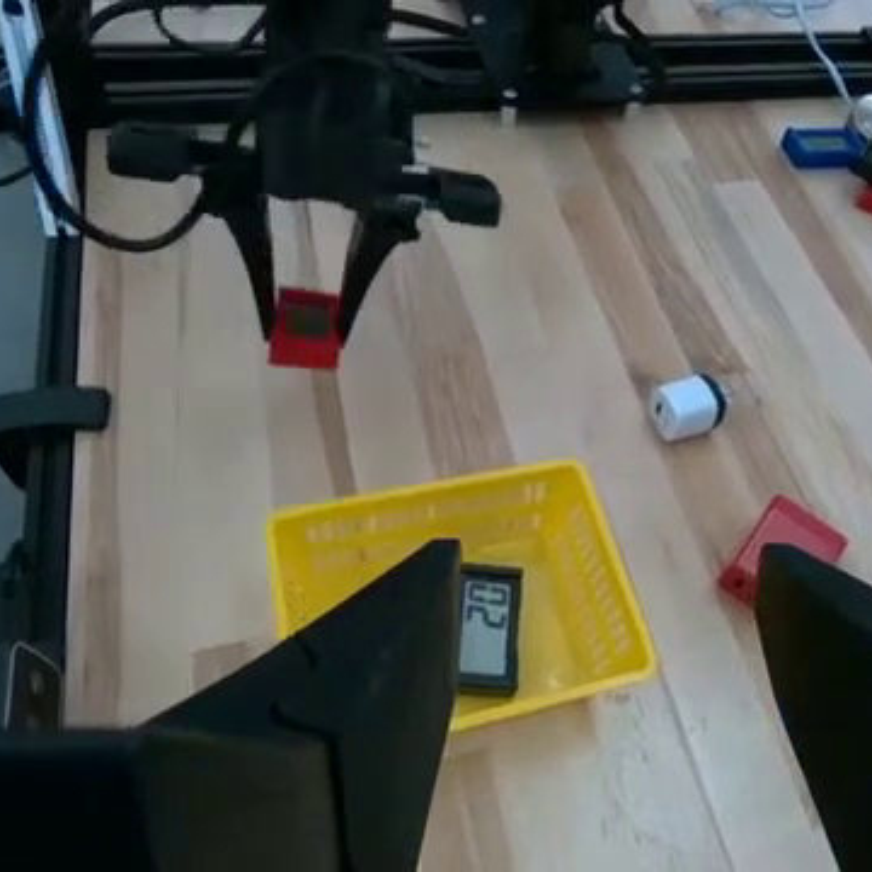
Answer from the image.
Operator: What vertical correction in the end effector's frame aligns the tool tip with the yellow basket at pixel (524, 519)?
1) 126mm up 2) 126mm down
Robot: 2)
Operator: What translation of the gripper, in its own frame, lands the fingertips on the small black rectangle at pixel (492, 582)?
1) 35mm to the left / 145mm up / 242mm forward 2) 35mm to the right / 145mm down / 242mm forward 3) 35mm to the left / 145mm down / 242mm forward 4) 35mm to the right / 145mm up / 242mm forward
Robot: 3)
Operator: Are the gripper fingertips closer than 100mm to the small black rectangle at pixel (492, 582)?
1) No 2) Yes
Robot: 1)
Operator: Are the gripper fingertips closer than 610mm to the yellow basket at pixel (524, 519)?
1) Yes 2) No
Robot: 1)
